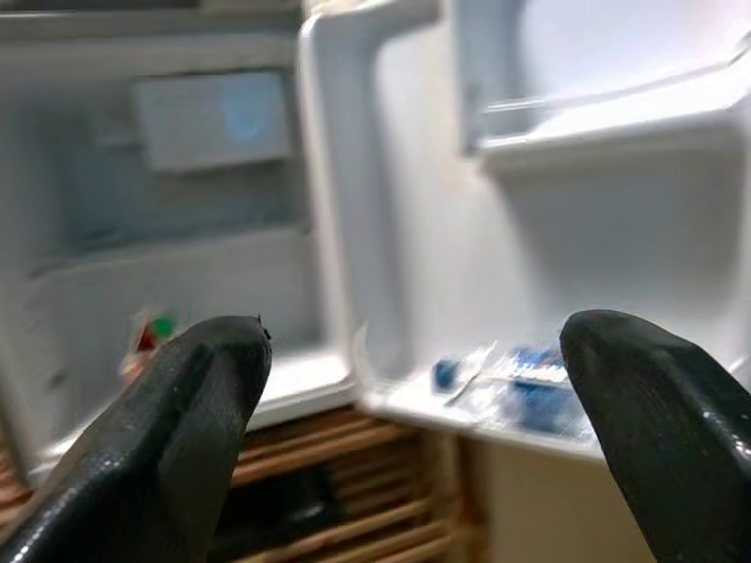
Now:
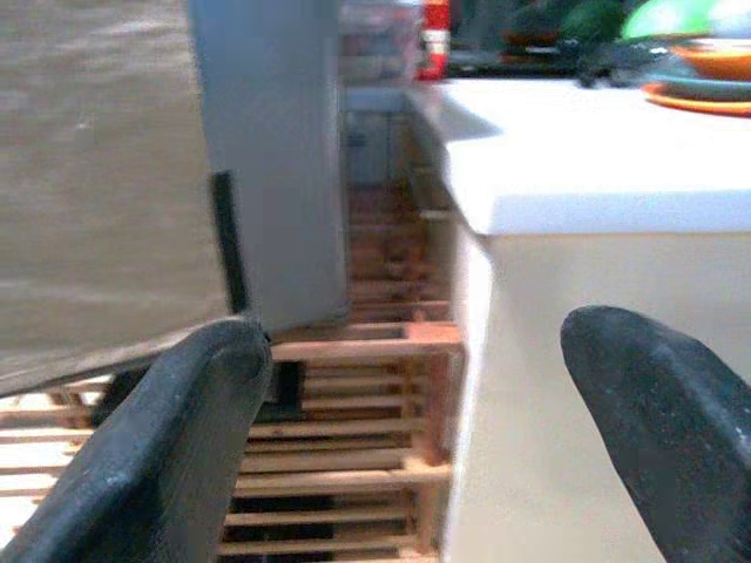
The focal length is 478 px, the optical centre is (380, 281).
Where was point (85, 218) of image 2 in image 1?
hidden
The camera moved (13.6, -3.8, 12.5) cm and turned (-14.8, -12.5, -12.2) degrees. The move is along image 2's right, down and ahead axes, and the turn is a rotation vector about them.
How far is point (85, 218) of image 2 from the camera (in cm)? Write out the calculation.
In image 1: hidden, so can't triangulate
Estimated depth ≈ 29.8 cm
